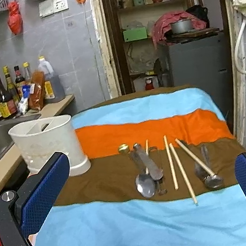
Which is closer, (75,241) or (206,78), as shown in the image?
(75,241)

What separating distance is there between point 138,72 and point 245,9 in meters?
1.626

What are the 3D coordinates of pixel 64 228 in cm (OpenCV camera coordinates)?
(-10.8, 18.7, 30.0)

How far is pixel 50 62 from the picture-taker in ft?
3.290

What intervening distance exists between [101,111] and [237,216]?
1.840 feet

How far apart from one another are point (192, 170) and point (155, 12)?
212.0cm

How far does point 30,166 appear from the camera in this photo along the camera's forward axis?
18.65 inches

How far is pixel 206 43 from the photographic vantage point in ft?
3.972

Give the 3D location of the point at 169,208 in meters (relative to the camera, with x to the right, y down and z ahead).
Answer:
(0.070, 0.142, 0.295)

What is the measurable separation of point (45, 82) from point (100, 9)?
470mm

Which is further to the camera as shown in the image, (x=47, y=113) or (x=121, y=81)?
(x=121, y=81)

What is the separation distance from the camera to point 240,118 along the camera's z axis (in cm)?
105.0

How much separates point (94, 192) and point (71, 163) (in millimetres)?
98

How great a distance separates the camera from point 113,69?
1023mm

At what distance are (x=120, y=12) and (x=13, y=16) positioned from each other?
148.3 centimetres

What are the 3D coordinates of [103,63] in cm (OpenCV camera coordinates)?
(-10.4, -30.8, 99.0)

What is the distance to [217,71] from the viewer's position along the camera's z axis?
129.6 centimetres

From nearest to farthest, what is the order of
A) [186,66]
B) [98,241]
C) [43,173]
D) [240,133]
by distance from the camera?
[43,173] → [98,241] → [240,133] → [186,66]

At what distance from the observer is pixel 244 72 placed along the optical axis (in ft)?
2.689

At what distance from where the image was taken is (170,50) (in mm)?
1246

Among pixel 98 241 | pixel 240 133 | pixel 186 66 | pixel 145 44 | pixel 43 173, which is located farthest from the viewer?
pixel 145 44

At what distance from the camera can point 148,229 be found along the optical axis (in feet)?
0.870
